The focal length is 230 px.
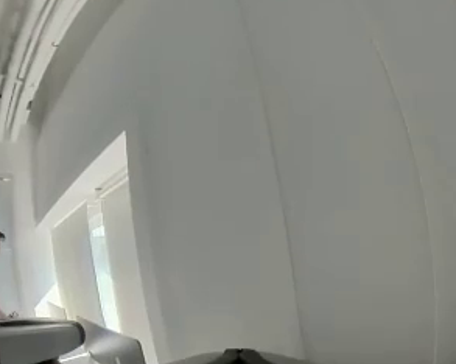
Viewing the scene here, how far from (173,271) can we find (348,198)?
51.2 cm

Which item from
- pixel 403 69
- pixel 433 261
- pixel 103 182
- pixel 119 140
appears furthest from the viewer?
pixel 103 182

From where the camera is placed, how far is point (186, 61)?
2.347 feet

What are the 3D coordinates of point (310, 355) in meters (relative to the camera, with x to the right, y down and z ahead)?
(0.175, 0.358, 0.389)

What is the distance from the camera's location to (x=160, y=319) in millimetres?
664

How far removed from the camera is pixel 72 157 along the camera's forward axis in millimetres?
1192

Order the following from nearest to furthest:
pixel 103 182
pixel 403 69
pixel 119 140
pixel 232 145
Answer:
pixel 403 69
pixel 232 145
pixel 119 140
pixel 103 182

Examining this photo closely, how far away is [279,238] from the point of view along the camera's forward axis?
1.559 ft

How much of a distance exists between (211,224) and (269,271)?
194mm

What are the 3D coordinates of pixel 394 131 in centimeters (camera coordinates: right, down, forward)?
(29.4, -10.2, 37.3)

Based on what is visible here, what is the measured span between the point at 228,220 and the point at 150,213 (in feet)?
1.014

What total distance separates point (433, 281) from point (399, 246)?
8.6 centimetres

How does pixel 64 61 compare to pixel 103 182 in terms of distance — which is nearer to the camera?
pixel 103 182

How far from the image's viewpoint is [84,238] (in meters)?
1.263

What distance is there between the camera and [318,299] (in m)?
0.407

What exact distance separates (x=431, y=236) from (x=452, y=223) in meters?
0.042

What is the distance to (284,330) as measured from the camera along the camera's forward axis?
1.424ft

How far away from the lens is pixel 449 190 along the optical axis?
0.306 m

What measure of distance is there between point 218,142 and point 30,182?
200.1 cm

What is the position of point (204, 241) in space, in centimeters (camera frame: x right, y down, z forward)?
(-6.2, 15.3, 59.1)

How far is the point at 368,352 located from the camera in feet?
1.073

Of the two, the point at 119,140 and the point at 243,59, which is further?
the point at 119,140
